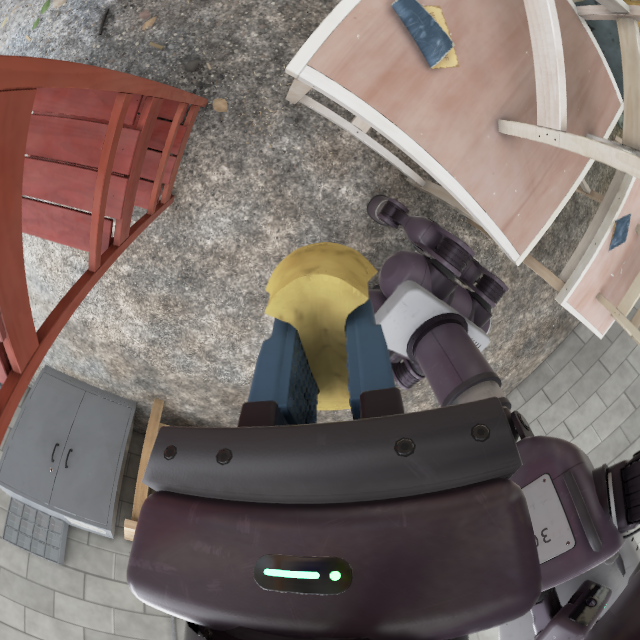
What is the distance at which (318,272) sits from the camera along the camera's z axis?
9.4 centimetres

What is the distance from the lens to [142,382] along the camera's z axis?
1.527 meters

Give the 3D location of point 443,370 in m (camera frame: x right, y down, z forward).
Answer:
(0.289, 0.118, 0.627)

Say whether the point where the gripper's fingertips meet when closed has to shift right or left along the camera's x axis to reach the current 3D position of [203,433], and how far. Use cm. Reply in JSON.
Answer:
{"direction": "left", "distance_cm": 3.6}

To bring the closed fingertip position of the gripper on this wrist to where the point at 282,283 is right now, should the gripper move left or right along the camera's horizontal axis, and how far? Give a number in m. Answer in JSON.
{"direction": "left", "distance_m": 0.018}

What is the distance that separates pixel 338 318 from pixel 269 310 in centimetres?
2.4

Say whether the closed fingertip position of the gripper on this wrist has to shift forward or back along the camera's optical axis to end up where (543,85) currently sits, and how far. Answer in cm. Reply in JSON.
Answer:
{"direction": "forward", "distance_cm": 9.5}

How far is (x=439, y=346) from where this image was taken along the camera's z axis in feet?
2.185

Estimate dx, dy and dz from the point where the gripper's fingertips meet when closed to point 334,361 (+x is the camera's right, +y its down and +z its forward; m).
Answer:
(0.001, 0.013, -0.013)

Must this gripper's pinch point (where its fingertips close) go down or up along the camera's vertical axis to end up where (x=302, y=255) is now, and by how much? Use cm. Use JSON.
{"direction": "up", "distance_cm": 2.9}

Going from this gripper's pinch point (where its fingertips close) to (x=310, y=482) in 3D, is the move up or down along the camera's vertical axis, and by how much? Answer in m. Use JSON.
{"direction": "down", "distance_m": 0.030}

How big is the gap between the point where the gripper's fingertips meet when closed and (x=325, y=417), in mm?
2000

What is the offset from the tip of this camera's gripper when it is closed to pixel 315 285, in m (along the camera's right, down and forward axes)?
(-0.006, -0.016, -0.035)

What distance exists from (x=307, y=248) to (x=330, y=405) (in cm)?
7.6

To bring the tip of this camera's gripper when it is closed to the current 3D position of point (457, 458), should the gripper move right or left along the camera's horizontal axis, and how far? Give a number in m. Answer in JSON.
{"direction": "right", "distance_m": 0.025}

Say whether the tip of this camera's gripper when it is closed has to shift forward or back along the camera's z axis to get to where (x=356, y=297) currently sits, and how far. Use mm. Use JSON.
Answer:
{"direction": "back", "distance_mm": 37}

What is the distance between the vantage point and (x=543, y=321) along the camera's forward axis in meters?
1.788

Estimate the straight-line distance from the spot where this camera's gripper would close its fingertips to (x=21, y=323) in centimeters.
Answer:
41.3

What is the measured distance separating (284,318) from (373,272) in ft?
0.129

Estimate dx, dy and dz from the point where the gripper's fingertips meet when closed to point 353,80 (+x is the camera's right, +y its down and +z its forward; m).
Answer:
(0.044, -0.353, 0.185)
